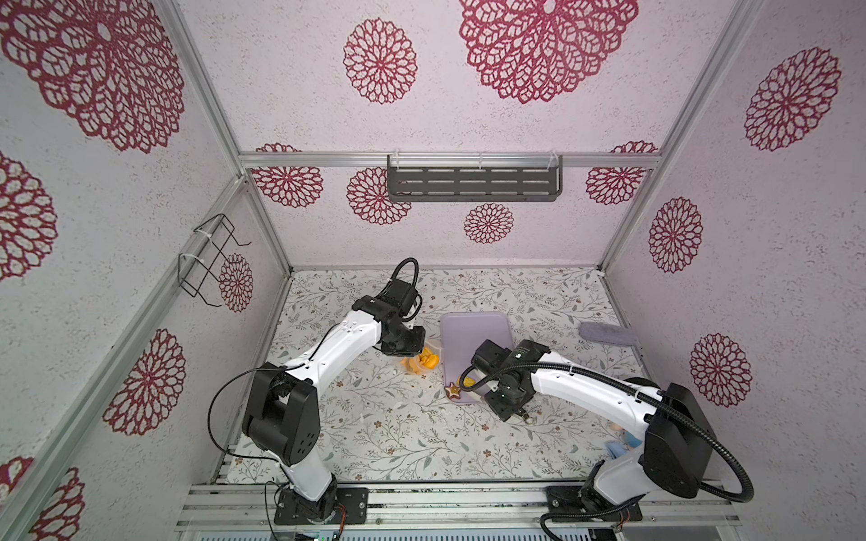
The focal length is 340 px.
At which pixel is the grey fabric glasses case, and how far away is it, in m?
(602, 332), 1.020 m
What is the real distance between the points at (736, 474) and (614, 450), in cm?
46.8
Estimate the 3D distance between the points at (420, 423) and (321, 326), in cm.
44.6
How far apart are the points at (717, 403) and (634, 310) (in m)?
0.391
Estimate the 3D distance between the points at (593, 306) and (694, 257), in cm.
32.1
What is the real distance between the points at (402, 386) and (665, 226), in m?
0.889
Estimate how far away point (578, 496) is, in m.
0.759
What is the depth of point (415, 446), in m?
0.846
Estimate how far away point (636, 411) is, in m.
0.455
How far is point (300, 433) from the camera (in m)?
0.460
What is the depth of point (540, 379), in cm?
55.5
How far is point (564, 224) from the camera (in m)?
1.152
